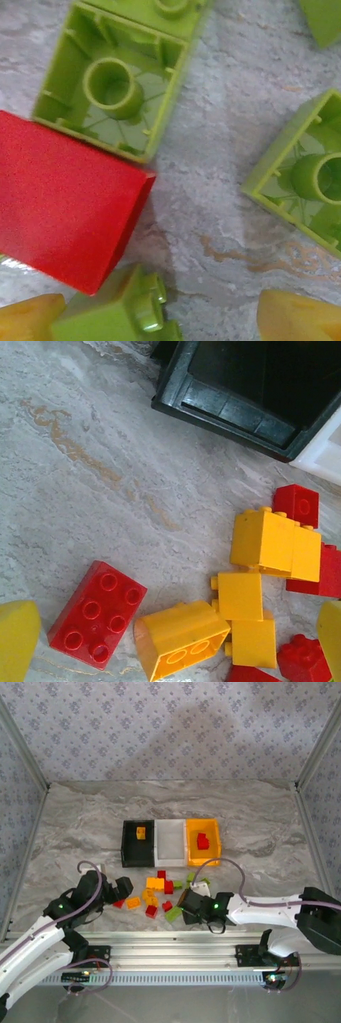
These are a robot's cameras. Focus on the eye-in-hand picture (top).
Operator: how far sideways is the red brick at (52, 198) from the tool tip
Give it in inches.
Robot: left by 1.0
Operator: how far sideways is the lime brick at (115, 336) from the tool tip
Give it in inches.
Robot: left by 0.4
